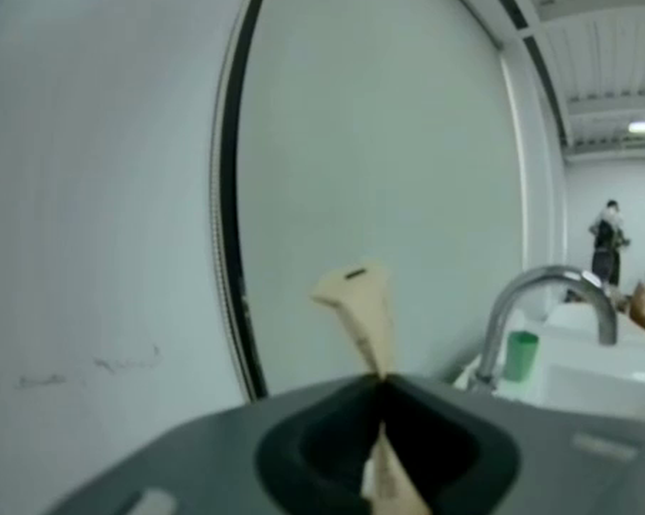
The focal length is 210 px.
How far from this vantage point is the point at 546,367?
290 millimetres

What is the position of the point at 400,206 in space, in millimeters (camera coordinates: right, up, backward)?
(152, 103, -401)

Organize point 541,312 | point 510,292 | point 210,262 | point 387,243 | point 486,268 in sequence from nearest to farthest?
point 510,292 < point 210,262 < point 387,243 < point 486,268 < point 541,312

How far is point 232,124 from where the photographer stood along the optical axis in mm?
258

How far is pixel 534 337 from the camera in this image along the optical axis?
26.1cm

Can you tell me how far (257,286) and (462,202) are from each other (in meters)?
0.575

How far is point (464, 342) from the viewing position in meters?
0.561

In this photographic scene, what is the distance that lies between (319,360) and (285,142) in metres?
0.328

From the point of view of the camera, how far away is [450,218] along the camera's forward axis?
49.3 centimetres

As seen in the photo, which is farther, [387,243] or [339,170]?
[387,243]

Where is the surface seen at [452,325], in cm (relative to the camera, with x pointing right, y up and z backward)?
(35.6, -19.2, -50.9)

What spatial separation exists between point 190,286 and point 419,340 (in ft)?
1.474

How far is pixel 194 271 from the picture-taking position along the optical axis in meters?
0.246

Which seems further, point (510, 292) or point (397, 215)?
point (397, 215)

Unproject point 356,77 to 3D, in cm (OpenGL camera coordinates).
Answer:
(4.7, 34.6, -34.5)

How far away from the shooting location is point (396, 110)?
1.291 feet

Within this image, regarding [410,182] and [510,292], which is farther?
[410,182]

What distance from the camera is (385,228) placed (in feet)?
1.251

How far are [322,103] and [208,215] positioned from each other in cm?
24.7

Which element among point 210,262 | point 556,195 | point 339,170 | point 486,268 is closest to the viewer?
point 210,262

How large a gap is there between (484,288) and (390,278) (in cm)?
51.4

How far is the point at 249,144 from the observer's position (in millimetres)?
273

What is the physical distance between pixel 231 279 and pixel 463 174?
65.4cm
